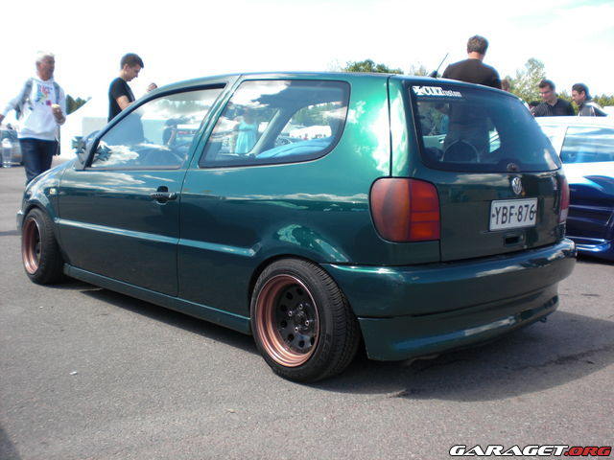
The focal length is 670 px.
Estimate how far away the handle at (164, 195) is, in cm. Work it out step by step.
Opposite edges: (151, 194), (177, 194)
Actual size ≈ 12.5 cm
Apparent size = 177 - 151 = 26 px
Depth = focal length × actual size / apparent size = 670 × 12.5 / 26 = 322.1 cm
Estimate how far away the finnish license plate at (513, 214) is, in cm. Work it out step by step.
Opposite edges: (489, 215), (536, 213)
Actual size ≈ 19.8 cm
Apparent size = √((536 - 489)² + (215 - 213)²) = 47 px
Depth = focal length × actual size / apparent size = 670 × 19.8 / 47 = 282.3 cm
